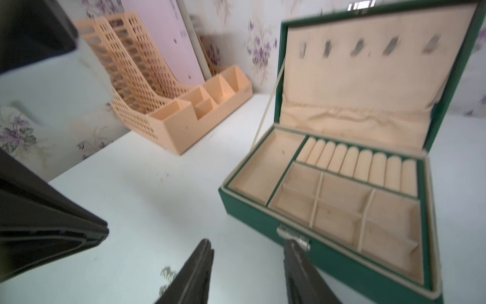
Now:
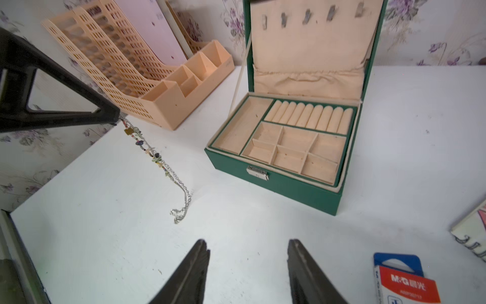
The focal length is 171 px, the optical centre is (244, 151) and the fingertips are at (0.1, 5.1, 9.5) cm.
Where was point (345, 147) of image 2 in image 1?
[424, 218]
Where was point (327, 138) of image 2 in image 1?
[388, 197]
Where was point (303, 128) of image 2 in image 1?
[351, 179]
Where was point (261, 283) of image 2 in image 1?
out of view
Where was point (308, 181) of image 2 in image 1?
[380, 269]
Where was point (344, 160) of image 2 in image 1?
[429, 241]
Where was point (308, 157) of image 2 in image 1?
[366, 224]
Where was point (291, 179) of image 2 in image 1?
[351, 261]
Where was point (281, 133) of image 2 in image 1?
[321, 181]
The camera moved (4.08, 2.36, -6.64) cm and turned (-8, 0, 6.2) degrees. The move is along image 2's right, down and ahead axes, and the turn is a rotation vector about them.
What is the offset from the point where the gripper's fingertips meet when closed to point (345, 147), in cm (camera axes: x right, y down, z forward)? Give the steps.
Match in image 1: (424, 218)
Lens distortion: small
Without the rotation = (424, 218) rotated by (8, 0, -6.2) degrees = (422, 173)
Disparity in x = 422 - 345 = 77 px
Pixels from centre = 422 - 244 = 178 px
Depth = (focal length * move right - pixels from centre * move ahead) / disparity = (171 * 4.08 - 178 * (-6.64)) / 77 = (697.68 - (-1181.92)) / 77 = 1879.6 / 77 = 24.4 cm
Right of the camera = (x - centre x) * depth / focal length = (345 - 244) * 24.4 / 171 = 14.4 cm
Down from the camera = (y - centre y) * depth / focal length = (147 - 151) * 24.4 / 171 = -0.6 cm
Offset = (right, down, depth) - fingertips = (14.4, -0.6, 24.4) - (0.1, 5.1, 9.5) = (14.3, -5.7, 14.9) cm
Between the fingers? no
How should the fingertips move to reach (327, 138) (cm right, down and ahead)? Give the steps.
Match in image 1: (388, 197)
Lens distortion: small
Without the rotation = (388, 197) rotated by (8, 0, -6.2) degrees = (388, 157)
Disparity in x = 388 - 327 = 61 px
Pixels from centre = 388 - 244 = 144 px
Depth = (focal length * move right - pixels from centre * move ahead) / disparity = (171 * 4.08 - 144 * (-6.64)) / 61 = (697.68 - (-956.16)) / 61 = 1653.84 / 61 = 27.1 cm
Right of the camera: about 13.1 cm
Down from the camera: about -1.9 cm
Offset = (right, down, depth) - fingertips = (13.1, -1.9, 27.1) - (0.1, 5.1, 9.5) = (13.0, -7.0, 17.6) cm
Between the fingers? no
